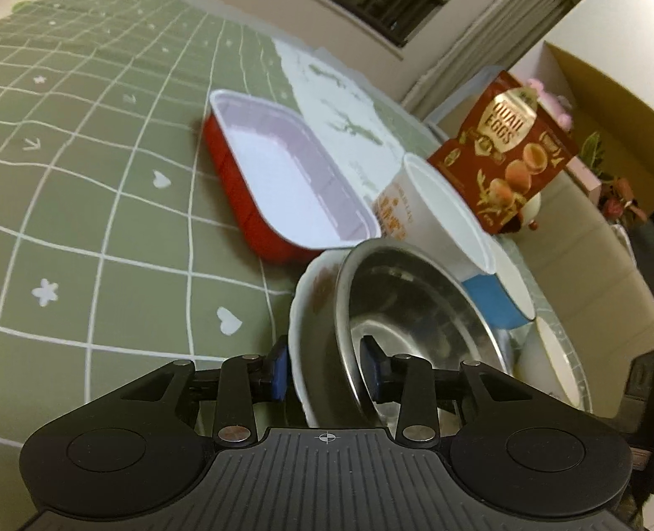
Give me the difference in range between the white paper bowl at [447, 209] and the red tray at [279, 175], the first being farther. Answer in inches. 2.5
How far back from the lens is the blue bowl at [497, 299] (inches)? 13.5
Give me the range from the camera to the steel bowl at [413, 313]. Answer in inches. 8.4
